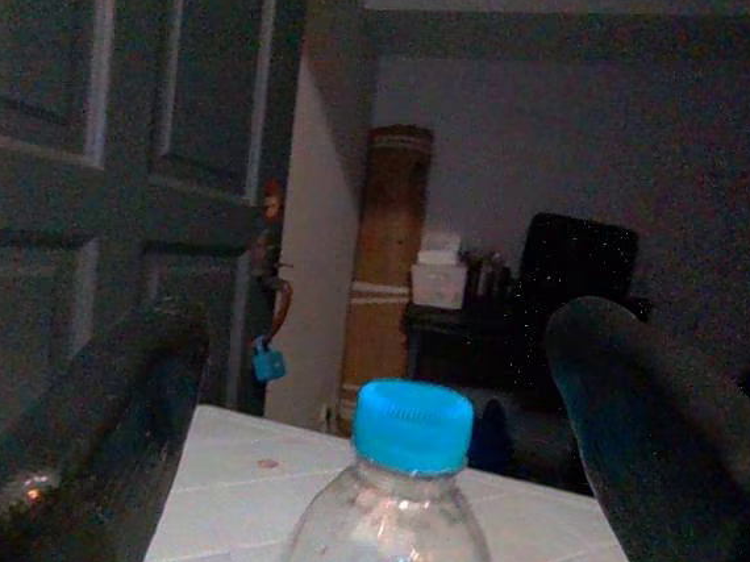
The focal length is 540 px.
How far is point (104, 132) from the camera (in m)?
0.56
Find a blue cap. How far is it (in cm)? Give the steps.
Location: (412, 427)
Endpoints: (353, 417), (471, 437)
Apparent size = √((471 - 353)² + (437 - 417)²) = 120 px
Physical size ≈ 2.8 cm
Distance = focal length · physical size / apparent size = 540 · 2.8 / 120 = 12.6 cm
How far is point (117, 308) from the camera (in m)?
0.61
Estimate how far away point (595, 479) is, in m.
0.09
